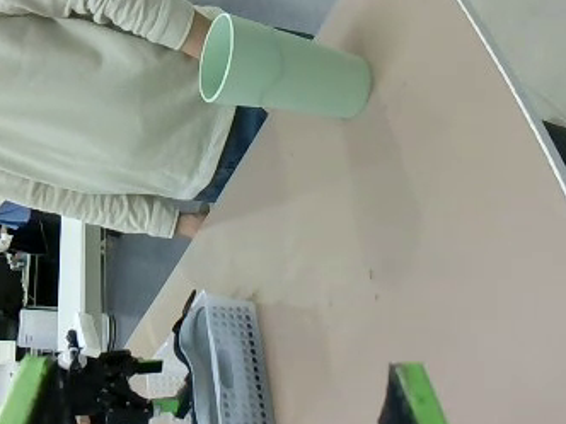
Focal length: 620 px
Operator: Quick check: how far is the basket at (239,394) from the spot at pixel (295,212) in mm? Number only.
Robot: 227
Operator: Quick check: how far is the spot at pixel (403,128) from the cup at (287,75) in mm? Number only.
Robot: 118
Operator: Quick check: how far is the spot at pixel (471,223) from the spot at pixel (476,351) in mm? Number only.
Robot: 99
Operator: Quick check: how far is the spot at pixel (514,317) from the spot at pixel (184,312) in mm? Number only.
Robot: 475
Operator: Could you estimate how far the spot at pixel (471,223) is from the camera in mm? Number only.
Robot: 475
Operator: Camera-to-cup at (287,75) range in mm? Number only.
Robot: 566
Operator: Does the basket at (239,394) lie beyond 1000 millimetres of the camera?
Robot: No.
Operator: Estimate the distance from the camera to the spot at pixel (525,166). [mm] Number only.
Robot: 431
